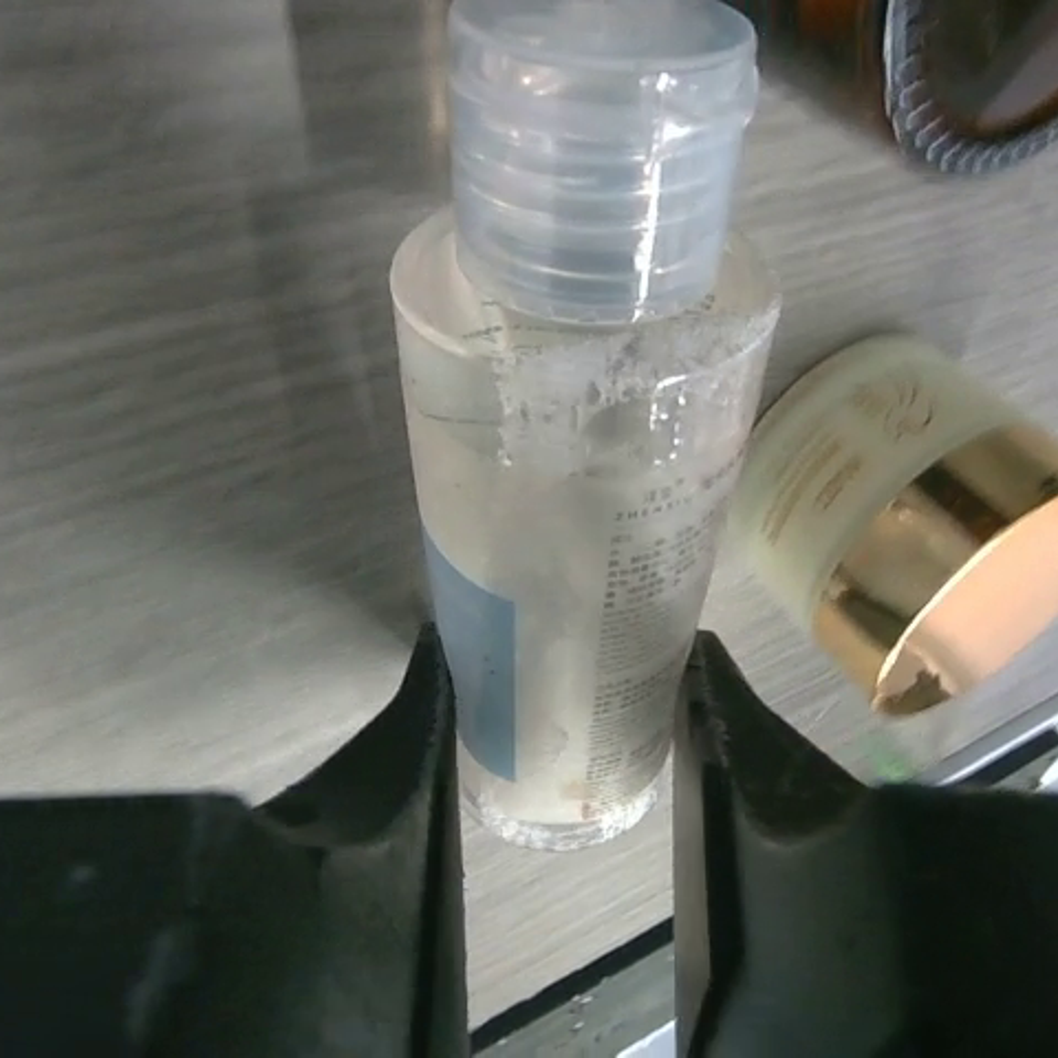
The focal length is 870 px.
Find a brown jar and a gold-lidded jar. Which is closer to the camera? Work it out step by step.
Brown jar: pixel (968, 87), depth ≈ 8.2 cm
Gold-lidded jar: pixel (909, 516), depth ≈ 13.5 cm
Depths: 8.2 < 13.5
Closer to the camera: brown jar
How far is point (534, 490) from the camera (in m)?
0.09
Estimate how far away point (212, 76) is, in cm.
8.0
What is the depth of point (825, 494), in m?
0.14
